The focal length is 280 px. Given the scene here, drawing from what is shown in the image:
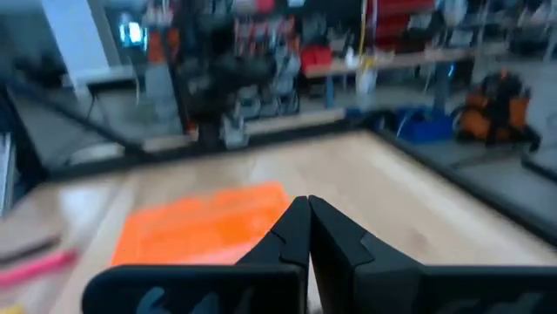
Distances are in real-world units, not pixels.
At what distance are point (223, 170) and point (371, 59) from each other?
2.093 m

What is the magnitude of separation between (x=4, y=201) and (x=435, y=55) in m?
2.839

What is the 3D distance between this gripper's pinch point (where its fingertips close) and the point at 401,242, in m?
0.274

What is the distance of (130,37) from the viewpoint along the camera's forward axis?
13.386ft

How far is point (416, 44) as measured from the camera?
3020 millimetres

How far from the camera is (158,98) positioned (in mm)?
2511

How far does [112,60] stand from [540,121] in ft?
17.223

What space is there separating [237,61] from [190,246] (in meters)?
0.277

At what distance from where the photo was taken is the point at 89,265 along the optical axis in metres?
0.345

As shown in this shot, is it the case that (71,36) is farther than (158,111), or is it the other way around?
(71,36)

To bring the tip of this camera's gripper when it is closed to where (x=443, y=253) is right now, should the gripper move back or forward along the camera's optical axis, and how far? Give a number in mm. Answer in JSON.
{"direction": "forward", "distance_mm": 204}

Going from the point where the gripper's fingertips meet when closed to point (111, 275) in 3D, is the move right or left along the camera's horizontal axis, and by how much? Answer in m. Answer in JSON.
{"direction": "left", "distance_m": 0.032}

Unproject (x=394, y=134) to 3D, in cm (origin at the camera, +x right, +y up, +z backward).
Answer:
(24.8, 5.2, -60.9)

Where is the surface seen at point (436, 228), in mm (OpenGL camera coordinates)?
(196, -86, -350)

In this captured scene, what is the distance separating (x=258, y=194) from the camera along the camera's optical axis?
425 mm

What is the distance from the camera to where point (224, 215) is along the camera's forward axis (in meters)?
0.408

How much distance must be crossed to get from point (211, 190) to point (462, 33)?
12.935ft

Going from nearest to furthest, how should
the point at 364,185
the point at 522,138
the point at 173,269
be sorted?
the point at 173,269, the point at 364,185, the point at 522,138

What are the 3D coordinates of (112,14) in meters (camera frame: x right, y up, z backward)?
(-2.359, 2.034, -3.952)

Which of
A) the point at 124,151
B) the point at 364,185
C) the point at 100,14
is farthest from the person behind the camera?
the point at 100,14

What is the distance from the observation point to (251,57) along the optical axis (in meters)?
0.444

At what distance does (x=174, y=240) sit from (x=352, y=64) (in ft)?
7.054

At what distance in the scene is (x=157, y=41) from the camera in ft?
7.419

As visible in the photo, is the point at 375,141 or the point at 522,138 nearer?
the point at 375,141

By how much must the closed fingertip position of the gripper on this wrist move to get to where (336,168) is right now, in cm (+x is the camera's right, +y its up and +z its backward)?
(9.3, 0.0, -40.8)

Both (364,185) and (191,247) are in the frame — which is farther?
(364,185)

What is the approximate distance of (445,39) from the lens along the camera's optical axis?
325.4 centimetres
